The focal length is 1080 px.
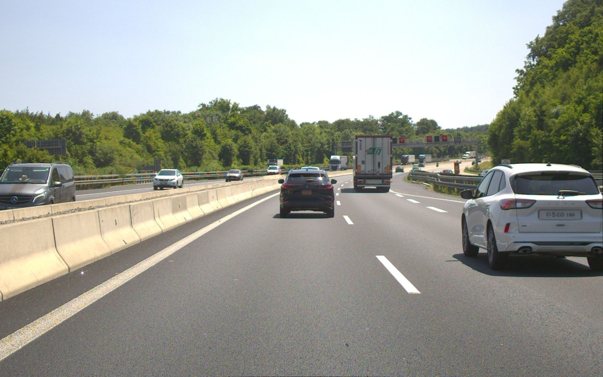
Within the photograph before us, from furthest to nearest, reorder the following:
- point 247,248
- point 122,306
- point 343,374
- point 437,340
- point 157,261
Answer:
point 247,248 → point 157,261 → point 122,306 → point 437,340 → point 343,374

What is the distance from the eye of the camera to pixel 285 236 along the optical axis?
2496cm

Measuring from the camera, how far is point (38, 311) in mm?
11599

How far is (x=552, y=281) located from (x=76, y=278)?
21.8 feet

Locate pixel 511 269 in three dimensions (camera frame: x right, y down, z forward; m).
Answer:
(2.99, 1.19, 15.18)

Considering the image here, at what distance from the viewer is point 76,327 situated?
1042 centimetres

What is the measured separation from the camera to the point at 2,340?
951 centimetres

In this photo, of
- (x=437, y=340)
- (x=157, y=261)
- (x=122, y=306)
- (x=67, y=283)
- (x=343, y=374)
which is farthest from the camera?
(x=157, y=261)

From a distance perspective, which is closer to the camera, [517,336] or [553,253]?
[517,336]

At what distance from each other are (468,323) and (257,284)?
168 inches

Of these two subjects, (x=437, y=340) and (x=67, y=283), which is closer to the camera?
(x=437, y=340)

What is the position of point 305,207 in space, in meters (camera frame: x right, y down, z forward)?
(0.20, 0.73, 33.98)

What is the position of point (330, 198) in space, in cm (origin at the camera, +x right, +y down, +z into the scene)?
(98, 43, 3408)

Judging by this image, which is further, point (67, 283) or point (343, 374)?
point (67, 283)

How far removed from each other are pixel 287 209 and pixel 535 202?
64.7ft

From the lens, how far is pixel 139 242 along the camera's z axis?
21344 mm

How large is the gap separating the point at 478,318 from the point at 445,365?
292 centimetres

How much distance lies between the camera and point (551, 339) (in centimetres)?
986

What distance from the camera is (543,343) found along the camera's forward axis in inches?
380

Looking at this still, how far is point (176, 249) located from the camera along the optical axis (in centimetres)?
2048

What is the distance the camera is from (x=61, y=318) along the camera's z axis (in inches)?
434

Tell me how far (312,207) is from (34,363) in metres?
25.7

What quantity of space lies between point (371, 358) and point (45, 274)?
6.57 metres
